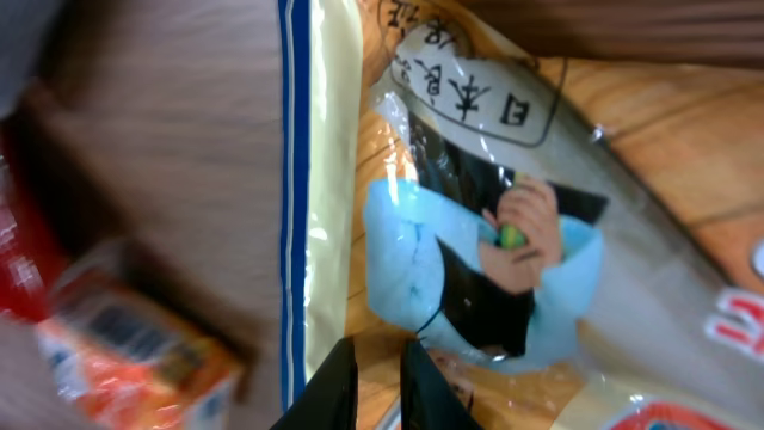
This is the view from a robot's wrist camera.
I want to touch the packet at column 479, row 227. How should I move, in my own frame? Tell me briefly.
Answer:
Move the gripper 20 millimeters right, 37 millimeters up and 4 millimeters back.
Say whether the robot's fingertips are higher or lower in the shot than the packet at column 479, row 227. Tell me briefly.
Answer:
The robot's fingertips are lower in the shot.
